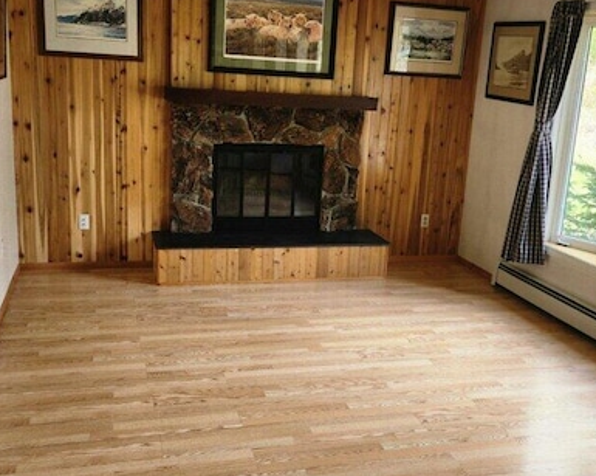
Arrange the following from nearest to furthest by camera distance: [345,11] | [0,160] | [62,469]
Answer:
[62,469] → [0,160] → [345,11]

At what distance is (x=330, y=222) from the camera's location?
5.61 metres

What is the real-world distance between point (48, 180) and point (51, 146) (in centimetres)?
24

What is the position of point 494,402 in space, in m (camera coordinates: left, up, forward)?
(-0.98, -0.82, 3.46)

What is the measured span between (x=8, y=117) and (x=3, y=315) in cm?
132

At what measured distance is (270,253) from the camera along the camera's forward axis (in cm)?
518

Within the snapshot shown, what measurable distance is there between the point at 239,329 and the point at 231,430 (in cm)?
119

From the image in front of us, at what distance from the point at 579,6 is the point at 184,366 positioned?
3.21m

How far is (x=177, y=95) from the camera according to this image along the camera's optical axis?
4.98 metres

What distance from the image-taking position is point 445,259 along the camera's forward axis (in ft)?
19.7

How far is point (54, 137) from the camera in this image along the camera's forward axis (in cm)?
506

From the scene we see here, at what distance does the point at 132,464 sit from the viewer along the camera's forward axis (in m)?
2.83

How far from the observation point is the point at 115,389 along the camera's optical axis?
136 inches

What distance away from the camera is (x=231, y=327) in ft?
14.1

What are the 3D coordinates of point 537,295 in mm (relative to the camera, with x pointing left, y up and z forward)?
(-1675, -400, 4818)

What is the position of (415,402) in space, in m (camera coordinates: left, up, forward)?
(-0.58, -0.80, 3.43)

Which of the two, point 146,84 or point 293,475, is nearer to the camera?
point 293,475

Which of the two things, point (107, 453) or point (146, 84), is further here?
point (146, 84)

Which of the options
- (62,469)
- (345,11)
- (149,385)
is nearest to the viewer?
(62,469)

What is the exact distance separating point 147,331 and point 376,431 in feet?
5.38

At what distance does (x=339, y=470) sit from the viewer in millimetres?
2841

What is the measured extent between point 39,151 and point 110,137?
487mm

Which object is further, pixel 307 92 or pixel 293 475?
pixel 307 92
